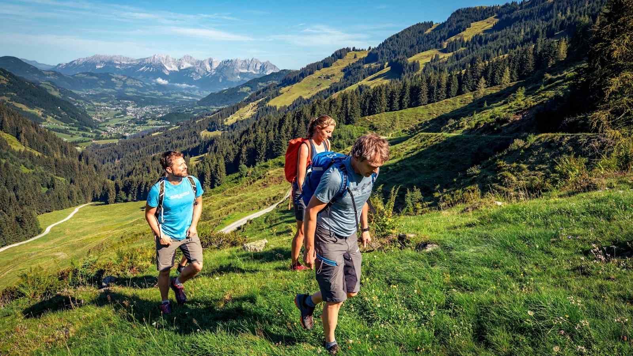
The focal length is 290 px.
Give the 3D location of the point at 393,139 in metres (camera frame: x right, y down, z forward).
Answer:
(17.31, -8.77, 65.56)

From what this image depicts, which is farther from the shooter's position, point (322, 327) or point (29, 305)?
point (29, 305)

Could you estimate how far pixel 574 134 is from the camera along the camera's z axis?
18.8 meters

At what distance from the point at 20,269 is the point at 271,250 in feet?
186

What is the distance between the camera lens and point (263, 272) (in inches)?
277

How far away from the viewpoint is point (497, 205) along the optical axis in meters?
9.54

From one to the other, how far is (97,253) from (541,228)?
156ft

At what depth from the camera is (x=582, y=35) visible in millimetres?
66312

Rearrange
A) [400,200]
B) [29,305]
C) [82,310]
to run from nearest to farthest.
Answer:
[82,310] → [29,305] → [400,200]

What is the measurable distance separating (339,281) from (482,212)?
7141mm

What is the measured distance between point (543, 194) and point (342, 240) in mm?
9700

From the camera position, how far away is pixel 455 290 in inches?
183

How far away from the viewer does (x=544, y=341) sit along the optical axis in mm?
3311

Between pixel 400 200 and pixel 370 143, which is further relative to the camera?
pixel 400 200

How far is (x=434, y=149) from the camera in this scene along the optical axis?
3691cm

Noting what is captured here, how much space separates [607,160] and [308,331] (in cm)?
1290

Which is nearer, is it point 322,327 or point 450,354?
point 450,354

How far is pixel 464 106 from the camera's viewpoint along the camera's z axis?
7812cm

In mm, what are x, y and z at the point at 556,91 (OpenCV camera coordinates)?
(35393, -12830, 43062)

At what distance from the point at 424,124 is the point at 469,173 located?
53.0 meters

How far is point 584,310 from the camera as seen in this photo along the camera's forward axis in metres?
3.60

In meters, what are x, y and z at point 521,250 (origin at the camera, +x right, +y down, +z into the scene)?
(3.92, 1.39, 5.57)

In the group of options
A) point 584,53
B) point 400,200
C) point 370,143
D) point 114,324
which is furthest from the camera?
point 584,53
